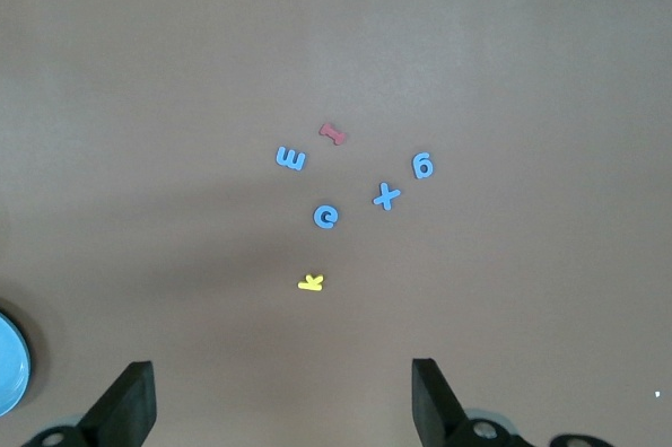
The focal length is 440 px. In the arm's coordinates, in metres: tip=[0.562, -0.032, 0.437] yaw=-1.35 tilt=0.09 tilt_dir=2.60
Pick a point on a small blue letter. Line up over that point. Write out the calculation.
Small blue letter: at (326, 213)
Where the gripper would land: (321, 193)
Gap right in the image: about 0.008 m
Gap up in the image: about -0.028 m
Image right, in the arm's axes = (cos(yaw), sin(yaw)) = (cos(-1.35), sin(-1.35)) = (0.219, -0.976)
Image up, in the arm's axes = (-sin(yaw), cos(yaw)) = (0.976, 0.219)
Move = gap right * image right + gap up * image up = 0.008 * (0.219, -0.976) + (-0.028) * (0.976, 0.219) = (-0.026, -0.014) m
New position = tip + move = (0.562, -0.032) + (-0.026, -0.014) = (0.536, -0.046) m
Length of the move = sqrt((-0.026)^2 + (-0.014)^2) = 0.030 m
Already lined up (within 0.02 m)? 0.030 >= 0.02, so no
